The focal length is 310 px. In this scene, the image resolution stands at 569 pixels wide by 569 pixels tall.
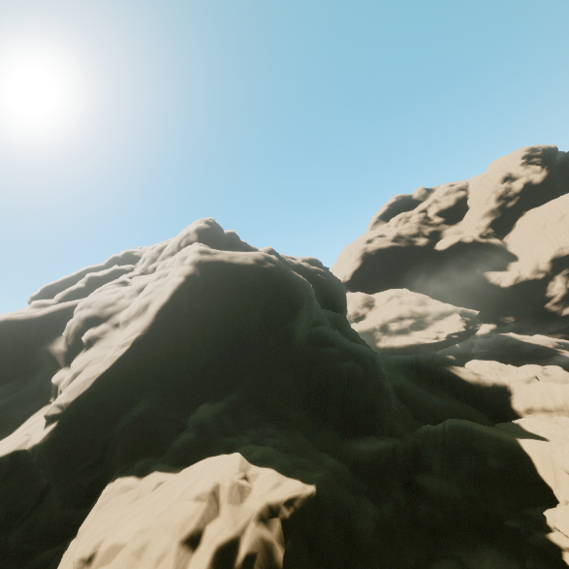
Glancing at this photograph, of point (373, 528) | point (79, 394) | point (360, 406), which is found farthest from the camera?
point (360, 406)

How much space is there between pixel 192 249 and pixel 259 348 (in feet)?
39.8

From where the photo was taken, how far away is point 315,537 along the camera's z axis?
10.9m

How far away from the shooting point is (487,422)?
27931 mm

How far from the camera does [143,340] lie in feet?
67.2

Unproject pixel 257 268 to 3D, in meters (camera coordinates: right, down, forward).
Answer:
(-2.51, -1.39, 27.97)

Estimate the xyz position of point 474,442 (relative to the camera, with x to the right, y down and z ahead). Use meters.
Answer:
(9.99, 8.34, 16.95)

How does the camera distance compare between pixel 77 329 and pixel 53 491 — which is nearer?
pixel 53 491

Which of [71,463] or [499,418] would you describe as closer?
[71,463]

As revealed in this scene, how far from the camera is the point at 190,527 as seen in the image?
9929 mm

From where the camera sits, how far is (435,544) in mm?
14611

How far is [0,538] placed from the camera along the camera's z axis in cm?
1389

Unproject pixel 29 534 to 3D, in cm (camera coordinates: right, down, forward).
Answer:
(-1133, 1109, 1380)

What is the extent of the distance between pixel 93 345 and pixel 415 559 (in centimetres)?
2236

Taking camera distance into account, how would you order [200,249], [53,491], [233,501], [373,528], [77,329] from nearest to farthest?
[233,501] → [373,528] → [53,491] → [77,329] → [200,249]

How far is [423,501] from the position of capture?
16.4m

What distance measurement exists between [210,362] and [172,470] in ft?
30.7

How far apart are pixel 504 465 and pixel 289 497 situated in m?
10.4

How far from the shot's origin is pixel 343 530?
12.2 meters

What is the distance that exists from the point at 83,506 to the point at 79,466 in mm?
1764

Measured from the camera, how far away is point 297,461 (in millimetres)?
14479

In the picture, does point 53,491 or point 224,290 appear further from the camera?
point 224,290

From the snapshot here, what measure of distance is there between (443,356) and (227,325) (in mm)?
26976
